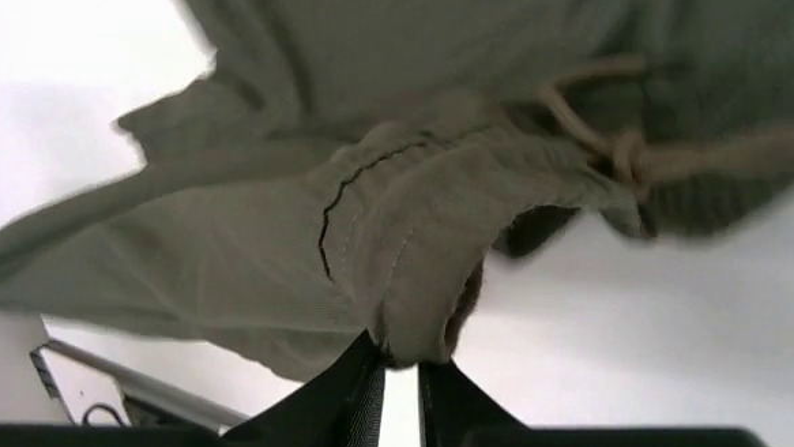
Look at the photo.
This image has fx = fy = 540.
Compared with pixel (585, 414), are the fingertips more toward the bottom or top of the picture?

top

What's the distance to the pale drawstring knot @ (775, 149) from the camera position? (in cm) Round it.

21 centimetres

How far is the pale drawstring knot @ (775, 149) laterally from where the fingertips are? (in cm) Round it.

14 centimetres right

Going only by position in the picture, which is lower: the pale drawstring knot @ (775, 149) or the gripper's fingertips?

the gripper's fingertips

